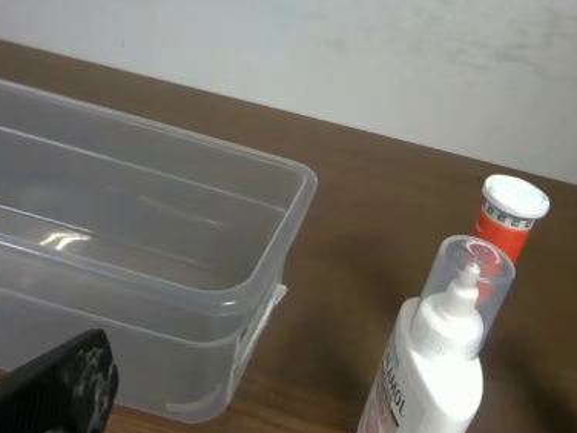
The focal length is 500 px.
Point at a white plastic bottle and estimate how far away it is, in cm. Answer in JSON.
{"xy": [427, 390], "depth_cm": 19.2}
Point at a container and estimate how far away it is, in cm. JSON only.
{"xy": [69, 217], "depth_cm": 35.5}
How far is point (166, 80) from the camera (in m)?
0.637
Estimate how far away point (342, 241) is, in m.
0.423
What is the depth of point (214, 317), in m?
0.204
